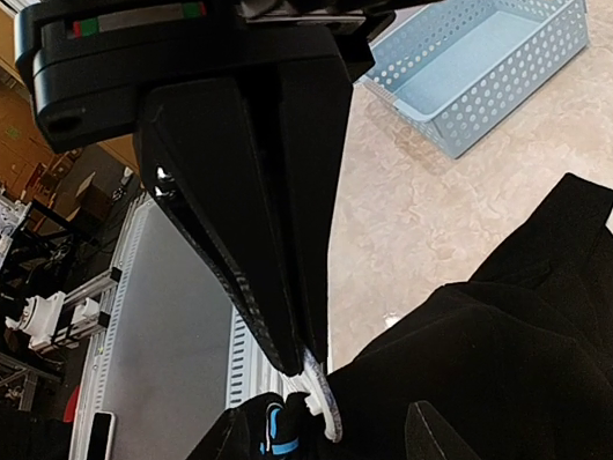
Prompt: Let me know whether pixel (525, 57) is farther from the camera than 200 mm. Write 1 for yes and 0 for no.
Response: 1

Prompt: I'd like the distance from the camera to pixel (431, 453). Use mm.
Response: Looks like 70 mm.

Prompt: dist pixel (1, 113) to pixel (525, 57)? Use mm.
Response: It's about 5621 mm.

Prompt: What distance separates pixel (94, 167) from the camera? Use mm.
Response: Maybe 4160 mm.

